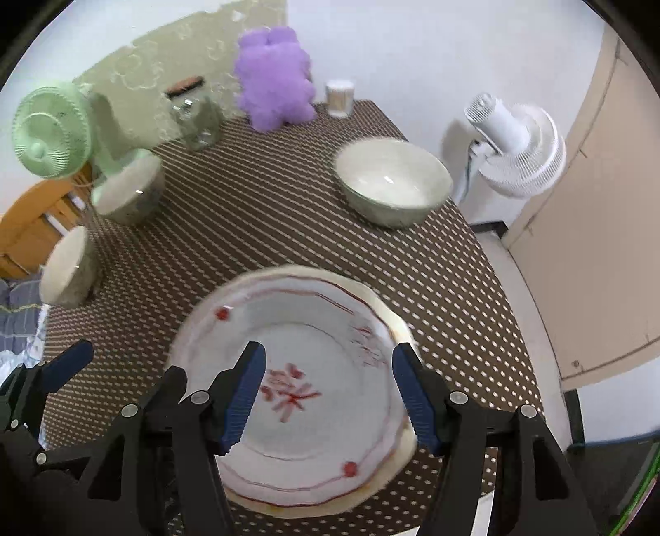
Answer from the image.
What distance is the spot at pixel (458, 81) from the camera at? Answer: 43.8 cm
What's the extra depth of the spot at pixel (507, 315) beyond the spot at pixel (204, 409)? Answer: 16.5 cm
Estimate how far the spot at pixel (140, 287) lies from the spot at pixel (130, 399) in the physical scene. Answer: 13.8 cm
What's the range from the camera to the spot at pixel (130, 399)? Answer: 19.3 cm
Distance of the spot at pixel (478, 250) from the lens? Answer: 27.4 cm
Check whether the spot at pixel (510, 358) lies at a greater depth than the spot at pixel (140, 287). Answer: no
